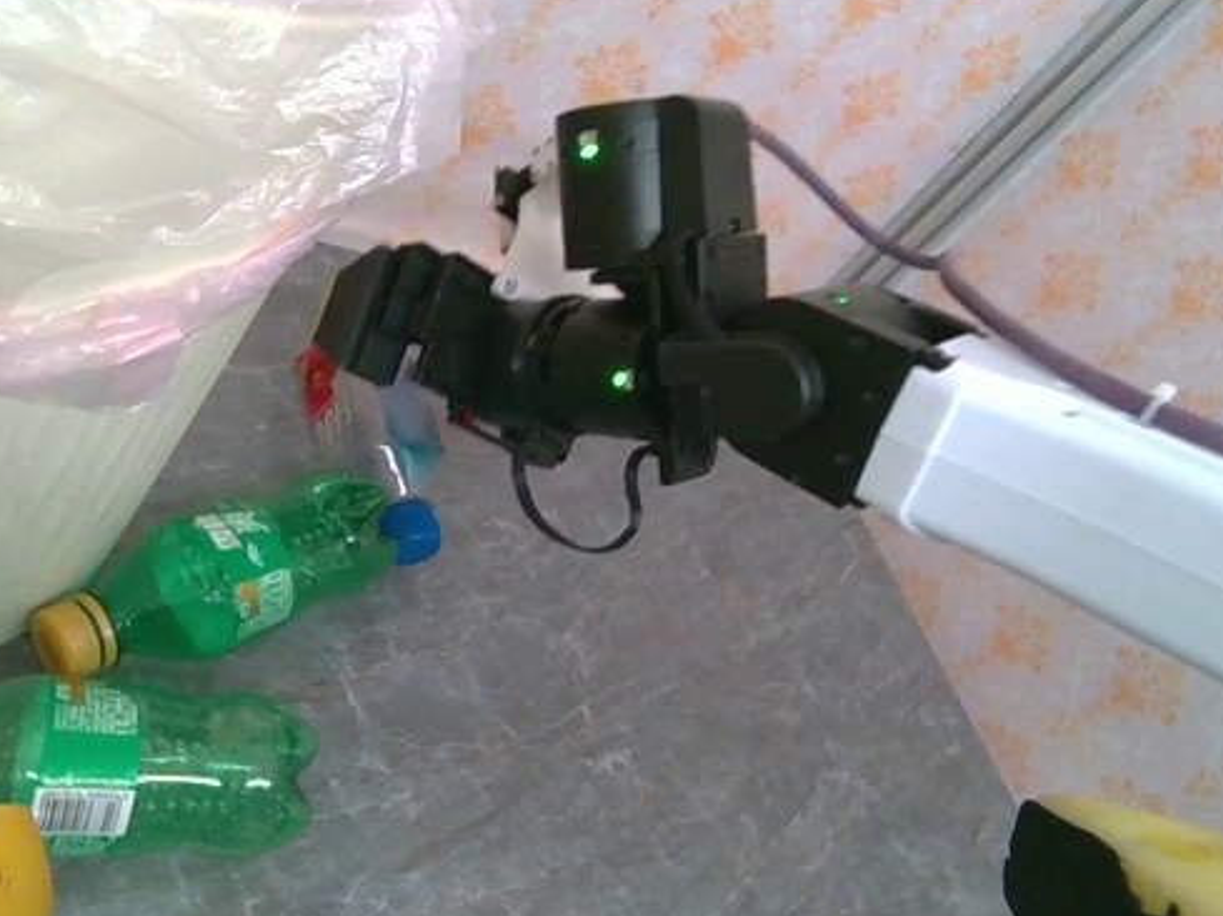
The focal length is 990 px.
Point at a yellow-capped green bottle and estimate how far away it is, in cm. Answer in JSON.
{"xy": [138, 767], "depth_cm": 33.4}
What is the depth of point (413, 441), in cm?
51.4
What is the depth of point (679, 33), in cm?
65.6
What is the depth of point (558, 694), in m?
0.530
